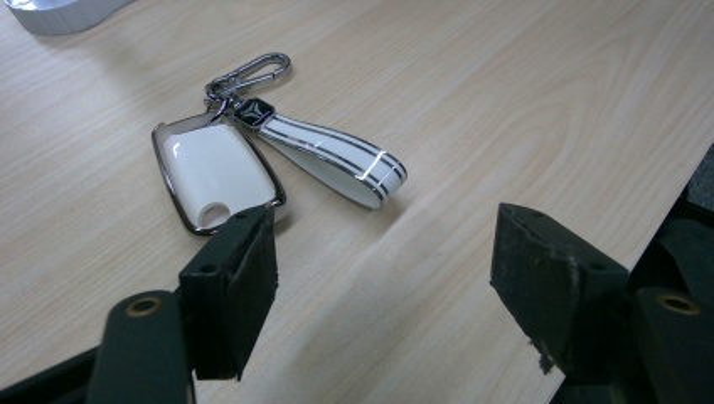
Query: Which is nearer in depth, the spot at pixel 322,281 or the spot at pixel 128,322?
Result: The spot at pixel 128,322.
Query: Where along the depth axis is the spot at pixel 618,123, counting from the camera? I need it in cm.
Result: Roughly 18.1 cm.
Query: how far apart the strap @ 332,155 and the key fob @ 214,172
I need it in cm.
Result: Roughly 4.9 cm.
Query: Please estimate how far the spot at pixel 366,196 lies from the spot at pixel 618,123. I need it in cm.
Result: Roughly 13.7 cm.
